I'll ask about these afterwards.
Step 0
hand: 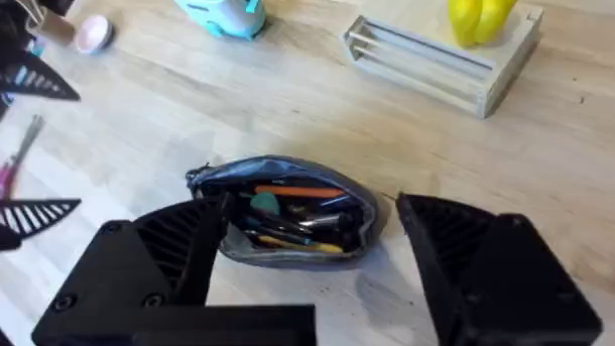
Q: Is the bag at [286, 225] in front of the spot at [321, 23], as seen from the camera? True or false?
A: true
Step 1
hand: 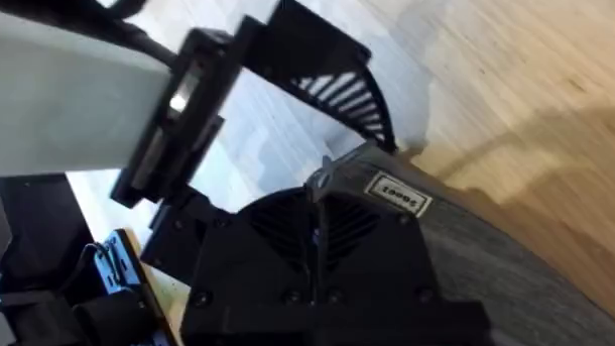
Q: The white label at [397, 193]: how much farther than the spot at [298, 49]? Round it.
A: 0.04 m
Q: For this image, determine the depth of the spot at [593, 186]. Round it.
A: 0.21 m
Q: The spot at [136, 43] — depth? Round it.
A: 0.19 m
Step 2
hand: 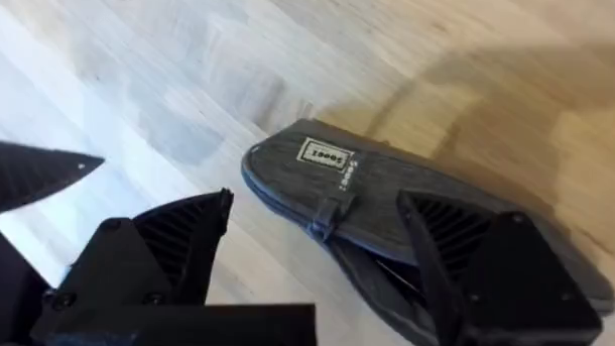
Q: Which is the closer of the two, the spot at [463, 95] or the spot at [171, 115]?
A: the spot at [463, 95]
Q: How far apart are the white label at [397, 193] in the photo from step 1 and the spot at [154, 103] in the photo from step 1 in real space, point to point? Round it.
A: 0.14 m
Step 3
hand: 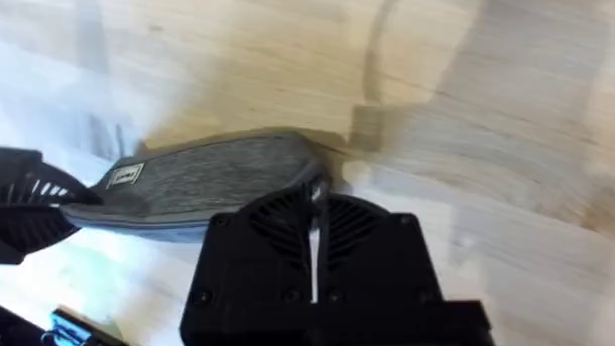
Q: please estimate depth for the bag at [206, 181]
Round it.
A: 0.27 m
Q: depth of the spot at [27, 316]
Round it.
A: 0.59 m
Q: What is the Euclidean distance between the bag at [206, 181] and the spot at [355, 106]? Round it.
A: 0.12 m
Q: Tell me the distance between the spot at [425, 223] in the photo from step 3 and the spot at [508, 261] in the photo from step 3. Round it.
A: 0.07 m
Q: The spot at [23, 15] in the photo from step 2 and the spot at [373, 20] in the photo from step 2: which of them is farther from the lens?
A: the spot at [23, 15] in the photo from step 2
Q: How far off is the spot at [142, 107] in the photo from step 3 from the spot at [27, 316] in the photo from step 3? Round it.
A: 0.47 m
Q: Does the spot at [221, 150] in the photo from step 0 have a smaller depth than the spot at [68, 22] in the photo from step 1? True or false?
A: false
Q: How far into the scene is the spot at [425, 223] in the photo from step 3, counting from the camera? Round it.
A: 0.29 m
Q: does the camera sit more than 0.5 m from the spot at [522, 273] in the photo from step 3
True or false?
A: false
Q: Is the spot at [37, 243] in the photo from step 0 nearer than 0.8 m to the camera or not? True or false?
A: true
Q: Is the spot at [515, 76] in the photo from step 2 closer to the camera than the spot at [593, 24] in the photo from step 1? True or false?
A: false
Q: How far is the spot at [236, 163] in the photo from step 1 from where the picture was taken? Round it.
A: 0.35 m
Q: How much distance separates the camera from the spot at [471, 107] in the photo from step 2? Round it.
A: 0.26 m
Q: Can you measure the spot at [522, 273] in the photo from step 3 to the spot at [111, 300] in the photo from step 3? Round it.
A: 0.48 m
